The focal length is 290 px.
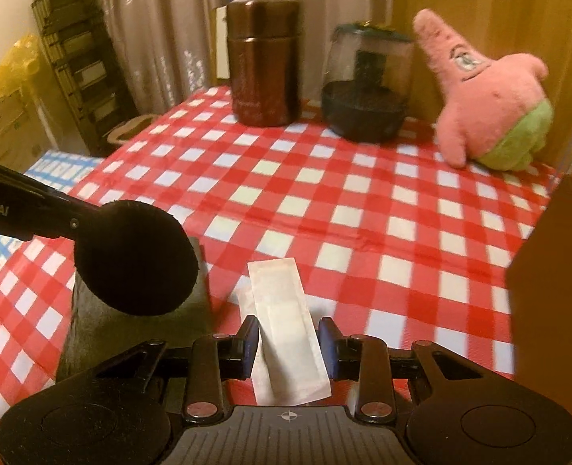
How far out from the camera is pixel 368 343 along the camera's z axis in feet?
0.28

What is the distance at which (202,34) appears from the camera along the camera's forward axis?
1.25 meters

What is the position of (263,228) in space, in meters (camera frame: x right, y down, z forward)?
(-0.021, -0.004, 0.278)

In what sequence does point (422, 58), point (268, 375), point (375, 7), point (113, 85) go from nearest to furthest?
1. point (268, 375)
2. point (422, 58)
3. point (375, 7)
4. point (113, 85)

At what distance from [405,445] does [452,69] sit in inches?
16.46

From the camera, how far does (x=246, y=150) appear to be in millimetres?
379

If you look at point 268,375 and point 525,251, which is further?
point 525,251

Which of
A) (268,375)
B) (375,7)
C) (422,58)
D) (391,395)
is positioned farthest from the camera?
(375,7)

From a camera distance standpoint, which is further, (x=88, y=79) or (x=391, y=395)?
(x=88, y=79)

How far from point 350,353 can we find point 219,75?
1.48 m

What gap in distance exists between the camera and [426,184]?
1.049ft

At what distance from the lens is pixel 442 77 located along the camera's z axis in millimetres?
326

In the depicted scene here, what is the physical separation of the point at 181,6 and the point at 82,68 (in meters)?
0.80

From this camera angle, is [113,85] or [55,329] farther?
[113,85]

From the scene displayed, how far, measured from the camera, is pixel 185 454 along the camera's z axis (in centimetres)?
4.0

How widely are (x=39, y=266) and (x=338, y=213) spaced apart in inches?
13.03

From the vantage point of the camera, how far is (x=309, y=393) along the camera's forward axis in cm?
11.8

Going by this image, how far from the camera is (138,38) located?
4.473 ft

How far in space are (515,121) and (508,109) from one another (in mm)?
17

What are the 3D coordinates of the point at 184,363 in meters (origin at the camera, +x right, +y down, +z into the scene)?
(-0.031, 0.039, 0.079)

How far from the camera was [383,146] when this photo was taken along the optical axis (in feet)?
1.25

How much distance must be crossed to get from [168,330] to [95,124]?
6.646ft

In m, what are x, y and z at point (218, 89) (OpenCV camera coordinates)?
(-0.136, -0.292, 0.550)
